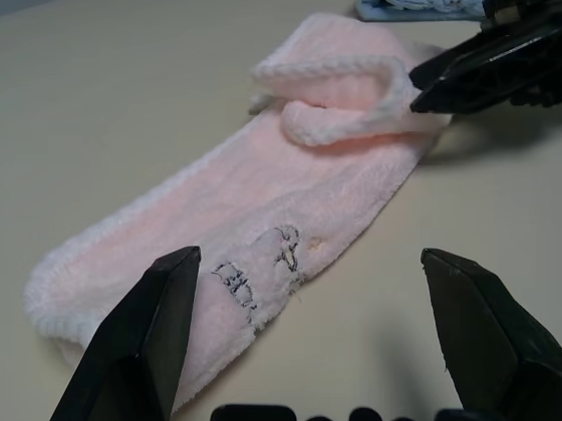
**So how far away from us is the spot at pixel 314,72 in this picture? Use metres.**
Its depth is about 0.259 meters.

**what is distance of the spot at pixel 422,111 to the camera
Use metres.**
Around 0.230 meters.

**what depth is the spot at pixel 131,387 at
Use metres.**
0.075 meters, roughly.

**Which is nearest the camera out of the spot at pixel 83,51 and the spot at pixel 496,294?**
Should be the spot at pixel 496,294.

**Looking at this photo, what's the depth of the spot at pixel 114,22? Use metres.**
I'd say 0.632 meters.

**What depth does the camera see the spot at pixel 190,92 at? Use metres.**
Maybe 0.379 meters.

